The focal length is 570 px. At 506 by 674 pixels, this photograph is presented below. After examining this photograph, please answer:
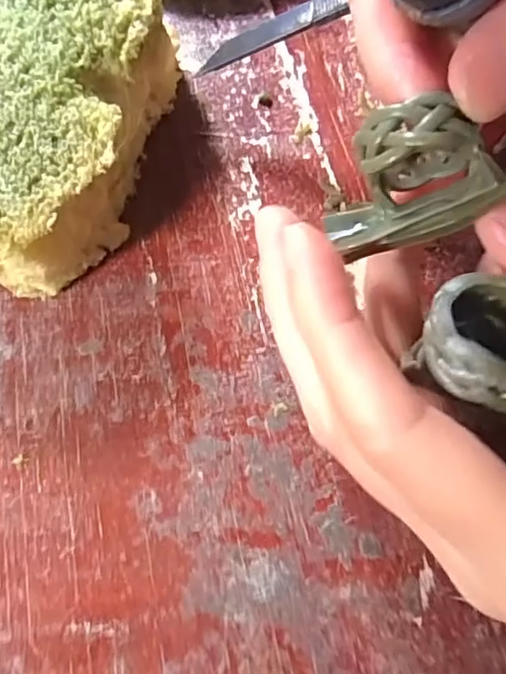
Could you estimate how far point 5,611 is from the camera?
15.6 centimetres

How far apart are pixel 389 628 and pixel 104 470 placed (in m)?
0.081

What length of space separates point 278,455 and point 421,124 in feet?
0.315

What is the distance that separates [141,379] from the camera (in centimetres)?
16.5

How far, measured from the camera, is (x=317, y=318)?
0.113 metres

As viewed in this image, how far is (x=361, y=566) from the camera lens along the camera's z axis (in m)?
0.164

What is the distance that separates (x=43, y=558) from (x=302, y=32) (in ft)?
0.590

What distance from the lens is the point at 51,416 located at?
16.2 cm

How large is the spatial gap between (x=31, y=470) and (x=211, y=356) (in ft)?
0.190

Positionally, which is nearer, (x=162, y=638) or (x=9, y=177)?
(x=9, y=177)

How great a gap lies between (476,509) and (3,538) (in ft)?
0.383

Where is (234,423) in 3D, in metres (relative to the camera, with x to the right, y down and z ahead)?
(-0.006, 0.022, 0.166)

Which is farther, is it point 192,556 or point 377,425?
point 192,556

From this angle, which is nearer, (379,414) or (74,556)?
(379,414)

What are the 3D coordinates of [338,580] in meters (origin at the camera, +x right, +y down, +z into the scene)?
(0.020, 0.058, 0.163)

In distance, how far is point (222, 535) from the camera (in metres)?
0.162

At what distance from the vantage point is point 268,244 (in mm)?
127

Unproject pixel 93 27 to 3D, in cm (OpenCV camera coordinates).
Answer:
(-4.2, -8.2, 13.3)

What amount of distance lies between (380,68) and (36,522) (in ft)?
0.466

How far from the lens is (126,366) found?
0.165m

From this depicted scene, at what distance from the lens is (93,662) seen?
0.514 ft
